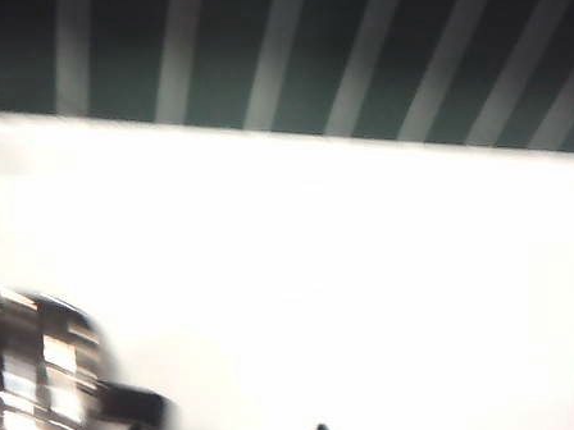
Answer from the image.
### Which of pixel x=268, y=41 or pixel x=57, y=320 is the shorter distance from the camera?
pixel x=57, y=320

### Straight-line distance, pixel x=131, y=380 to pixel x=201, y=353?
2.0 inches

### Which is nearer to us in this shot, pixel x=456, y=257 or pixel x=201, y=353?
pixel x=201, y=353

### What is the direct line distance between pixel x=268, y=41 and pixel x=456, y=257?
10.5 inches

### What's the distance from my viewpoint to pixel x=131, y=380?
14.7 inches

